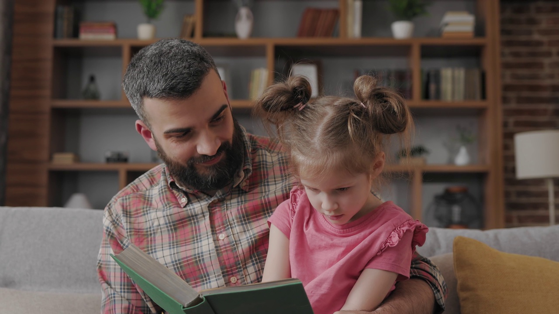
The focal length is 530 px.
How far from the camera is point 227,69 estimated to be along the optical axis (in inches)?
150

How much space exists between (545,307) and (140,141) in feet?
10.5

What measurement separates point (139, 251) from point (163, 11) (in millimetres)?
3361

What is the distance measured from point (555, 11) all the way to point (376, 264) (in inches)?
146

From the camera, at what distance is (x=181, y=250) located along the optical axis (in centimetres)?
146

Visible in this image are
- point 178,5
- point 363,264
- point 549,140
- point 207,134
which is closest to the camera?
point 363,264

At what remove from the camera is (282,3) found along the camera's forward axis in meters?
4.01

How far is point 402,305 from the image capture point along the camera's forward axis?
1.10m

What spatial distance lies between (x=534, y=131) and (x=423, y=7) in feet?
4.10

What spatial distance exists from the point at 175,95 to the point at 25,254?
79 cm

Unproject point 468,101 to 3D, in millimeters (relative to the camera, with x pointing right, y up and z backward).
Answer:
(1276, 376, -3604)

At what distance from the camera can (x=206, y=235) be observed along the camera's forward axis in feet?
4.76

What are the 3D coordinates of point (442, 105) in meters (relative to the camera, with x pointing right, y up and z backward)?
(1.10, 0.35, -3.60)

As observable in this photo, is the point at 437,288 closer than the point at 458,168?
Yes

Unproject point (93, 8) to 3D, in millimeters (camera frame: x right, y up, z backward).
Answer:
(-1413, 1134, -4055)

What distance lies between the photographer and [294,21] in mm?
3998

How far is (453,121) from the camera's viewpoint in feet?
12.9

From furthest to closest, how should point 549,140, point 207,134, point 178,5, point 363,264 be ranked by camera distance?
point 178,5 > point 549,140 > point 207,134 > point 363,264

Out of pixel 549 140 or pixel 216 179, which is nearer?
pixel 216 179

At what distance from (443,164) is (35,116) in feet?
9.56

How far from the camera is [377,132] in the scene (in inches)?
44.6

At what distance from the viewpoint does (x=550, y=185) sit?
341cm

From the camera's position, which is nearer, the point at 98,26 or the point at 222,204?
the point at 222,204
